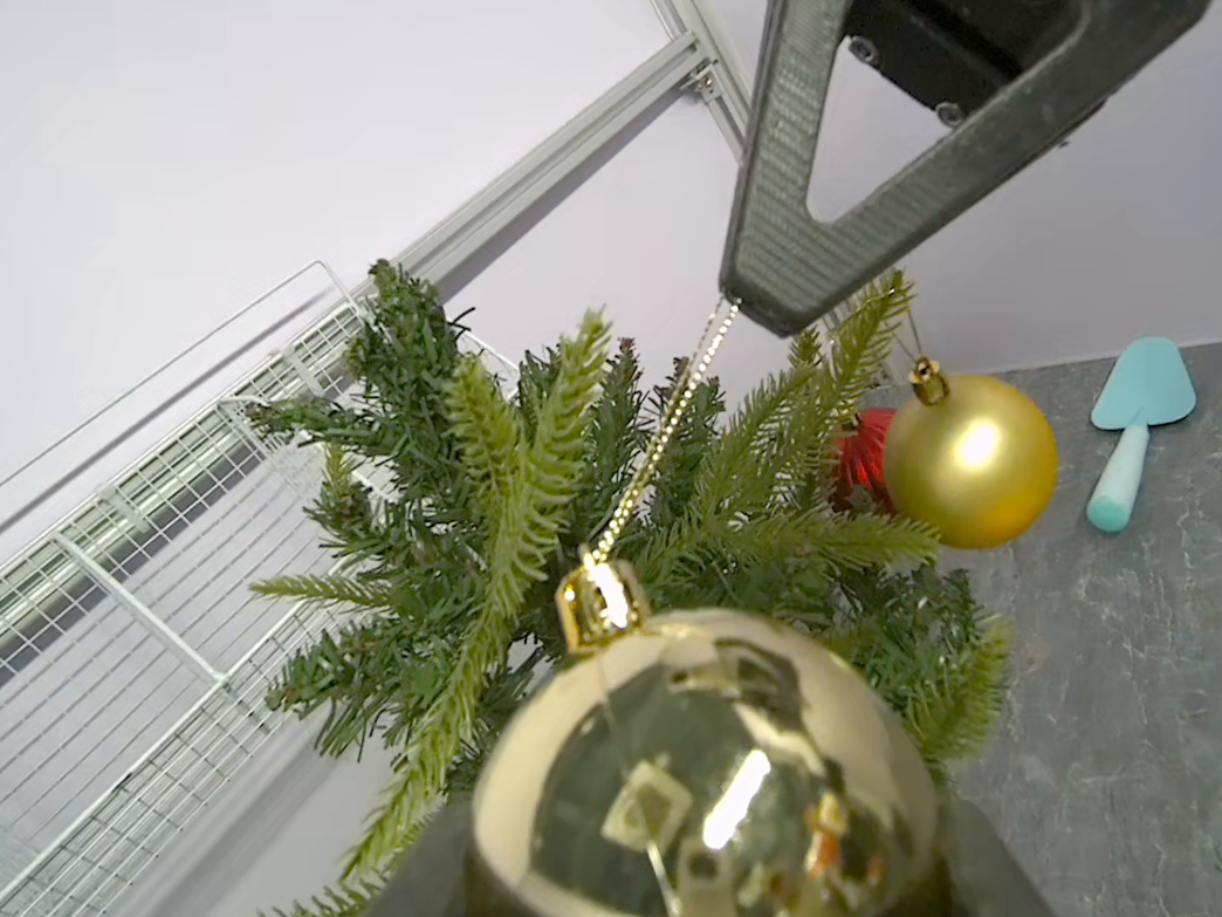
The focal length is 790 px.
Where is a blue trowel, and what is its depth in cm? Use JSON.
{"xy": [1150, 389], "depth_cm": 62.0}
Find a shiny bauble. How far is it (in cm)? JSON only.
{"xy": [970, 462], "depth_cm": 26.0}
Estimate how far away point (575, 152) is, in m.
0.695
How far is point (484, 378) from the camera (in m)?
0.274
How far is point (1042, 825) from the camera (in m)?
0.426
